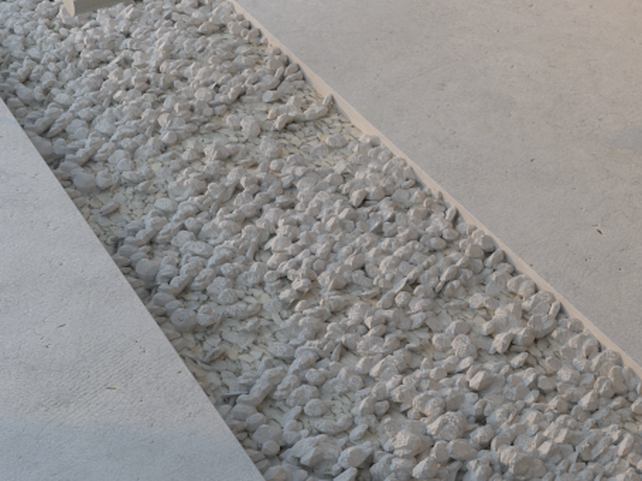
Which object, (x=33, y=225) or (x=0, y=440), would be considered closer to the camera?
(x=0, y=440)

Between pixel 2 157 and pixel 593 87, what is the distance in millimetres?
1614

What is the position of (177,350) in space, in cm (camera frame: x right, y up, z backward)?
(-32, -25, -282)

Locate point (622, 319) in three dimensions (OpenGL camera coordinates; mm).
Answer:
(667, -173, -2717)

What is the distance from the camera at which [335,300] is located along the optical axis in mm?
2873

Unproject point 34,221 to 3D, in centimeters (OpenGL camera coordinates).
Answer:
(-69, 4, -307)

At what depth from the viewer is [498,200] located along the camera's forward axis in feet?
10.2

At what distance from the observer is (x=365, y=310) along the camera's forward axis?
112 inches

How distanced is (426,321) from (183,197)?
798 millimetres

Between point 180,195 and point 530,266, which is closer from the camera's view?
point 530,266

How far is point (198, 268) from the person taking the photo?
299 centimetres

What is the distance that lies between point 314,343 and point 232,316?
0.23 m

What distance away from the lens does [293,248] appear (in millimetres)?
3034

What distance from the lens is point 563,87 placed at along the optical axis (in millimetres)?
3512

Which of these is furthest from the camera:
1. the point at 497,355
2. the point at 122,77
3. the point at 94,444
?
the point at 122,77

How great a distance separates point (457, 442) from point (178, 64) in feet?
5.85

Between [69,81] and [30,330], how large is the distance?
121cm

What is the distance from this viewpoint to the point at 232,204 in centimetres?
326

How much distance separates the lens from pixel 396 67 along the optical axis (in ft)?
12.0

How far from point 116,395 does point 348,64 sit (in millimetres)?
1489

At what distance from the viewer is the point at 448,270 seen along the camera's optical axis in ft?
9.55

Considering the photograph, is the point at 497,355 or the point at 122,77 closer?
the point at 497,355

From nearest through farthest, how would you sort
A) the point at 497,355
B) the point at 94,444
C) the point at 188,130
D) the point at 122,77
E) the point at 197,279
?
the point at 94,444 < the point at 497,355 < the point at 197,279 < the point at 188,130 < the point at 122,77
